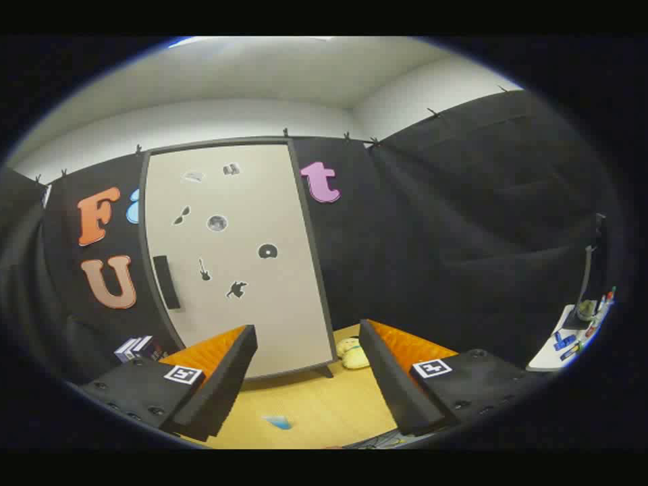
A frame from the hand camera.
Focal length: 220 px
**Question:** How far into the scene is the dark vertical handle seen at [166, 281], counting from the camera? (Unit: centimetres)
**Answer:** 37 centimetres

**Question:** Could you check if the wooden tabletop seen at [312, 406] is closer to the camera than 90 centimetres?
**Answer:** yes

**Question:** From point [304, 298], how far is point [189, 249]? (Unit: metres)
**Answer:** 0.30 metres

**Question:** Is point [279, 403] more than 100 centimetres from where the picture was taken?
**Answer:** no

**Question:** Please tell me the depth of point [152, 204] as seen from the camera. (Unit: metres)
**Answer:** 0.39 metres

